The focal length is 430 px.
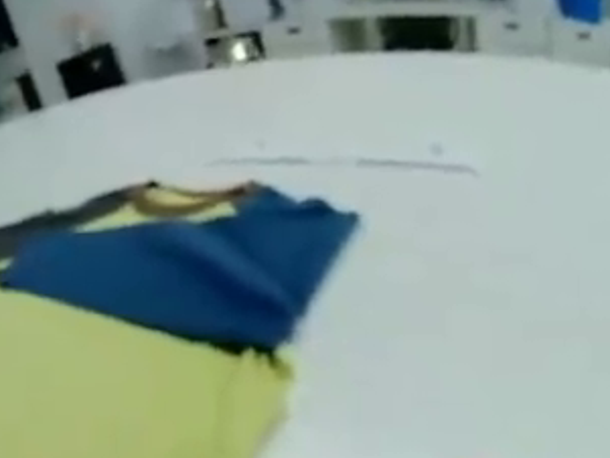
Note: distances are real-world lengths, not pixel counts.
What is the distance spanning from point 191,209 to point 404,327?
228mm

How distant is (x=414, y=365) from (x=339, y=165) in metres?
0.26

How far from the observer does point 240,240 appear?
0.32m

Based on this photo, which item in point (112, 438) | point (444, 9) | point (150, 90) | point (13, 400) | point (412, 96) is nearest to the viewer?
point (112, 438)

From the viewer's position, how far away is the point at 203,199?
0.40 metres

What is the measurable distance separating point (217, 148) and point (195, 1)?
2.31m

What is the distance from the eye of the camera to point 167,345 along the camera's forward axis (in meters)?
0.24

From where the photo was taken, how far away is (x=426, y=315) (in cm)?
24.2

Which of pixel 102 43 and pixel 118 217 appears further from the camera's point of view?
pixel 102 43

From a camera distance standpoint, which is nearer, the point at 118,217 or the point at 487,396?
the point at 487,396

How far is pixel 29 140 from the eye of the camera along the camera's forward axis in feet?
2.92

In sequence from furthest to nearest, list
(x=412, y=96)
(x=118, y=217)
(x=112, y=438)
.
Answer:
1. (x=412, y=96)
2. (x=118, y=217)
3. (x=112, y=438)

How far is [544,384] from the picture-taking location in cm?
18.7

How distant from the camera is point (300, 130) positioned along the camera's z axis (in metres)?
0.54

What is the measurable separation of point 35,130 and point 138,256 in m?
0.96

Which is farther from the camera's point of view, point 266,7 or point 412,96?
point 266,7

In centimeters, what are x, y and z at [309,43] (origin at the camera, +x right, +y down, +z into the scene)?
(6.5, -102.5, 221.0)

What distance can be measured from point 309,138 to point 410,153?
131mm

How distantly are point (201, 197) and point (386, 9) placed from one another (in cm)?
225.8

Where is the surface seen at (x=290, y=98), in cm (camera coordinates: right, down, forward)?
(-1.7, -21.8, 69.1)

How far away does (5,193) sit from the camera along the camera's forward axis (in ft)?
1.88

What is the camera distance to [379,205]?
0.35m

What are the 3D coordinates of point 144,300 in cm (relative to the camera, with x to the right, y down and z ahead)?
(-10.9, 4.9, 27.4)
